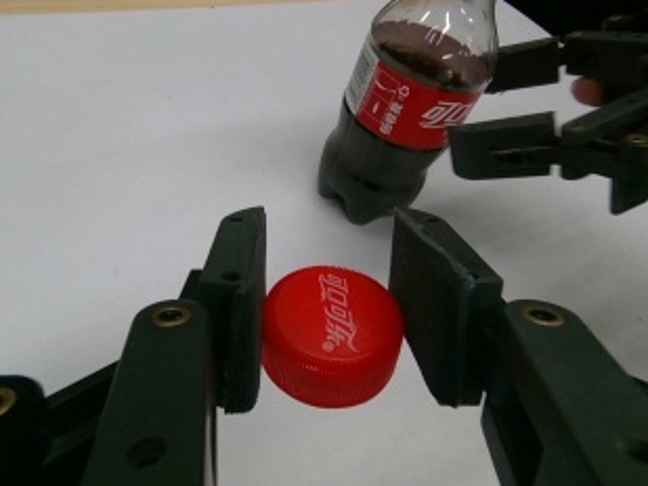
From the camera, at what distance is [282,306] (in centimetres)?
9.5

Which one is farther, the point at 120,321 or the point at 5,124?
the point at 5,124

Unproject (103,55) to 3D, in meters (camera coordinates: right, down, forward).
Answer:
(-0.150, -0.128, 0.301)

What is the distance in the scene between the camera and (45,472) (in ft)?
0.193

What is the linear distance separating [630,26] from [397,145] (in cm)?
13.4

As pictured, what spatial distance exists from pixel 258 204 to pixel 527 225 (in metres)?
0.187

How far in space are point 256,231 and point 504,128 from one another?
4.94 inches

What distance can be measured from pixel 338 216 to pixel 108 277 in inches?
5.20

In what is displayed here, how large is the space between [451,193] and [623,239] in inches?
5.39

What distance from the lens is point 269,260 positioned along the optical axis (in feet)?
0.788

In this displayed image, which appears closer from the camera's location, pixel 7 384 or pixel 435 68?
pixel 7 384

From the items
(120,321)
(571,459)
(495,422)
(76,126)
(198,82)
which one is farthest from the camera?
(198,82)

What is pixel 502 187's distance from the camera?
0.339 meters

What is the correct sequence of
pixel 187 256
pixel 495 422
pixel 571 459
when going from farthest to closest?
pixel 187 256
pixel 495 422
pixel 571 459

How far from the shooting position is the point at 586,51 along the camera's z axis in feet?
0.760

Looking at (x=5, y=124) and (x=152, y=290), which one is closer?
(x=152, y=290)

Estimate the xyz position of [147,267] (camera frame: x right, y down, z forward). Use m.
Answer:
(-0.086, 0.012, 0.217)

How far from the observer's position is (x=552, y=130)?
0.579 feet

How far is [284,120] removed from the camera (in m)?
0.314

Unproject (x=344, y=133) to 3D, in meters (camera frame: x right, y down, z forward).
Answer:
(0.011, -0.057, 0.237)

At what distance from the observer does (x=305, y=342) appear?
8.9cm

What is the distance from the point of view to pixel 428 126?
0.215 meters

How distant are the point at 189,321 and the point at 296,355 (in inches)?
0.98
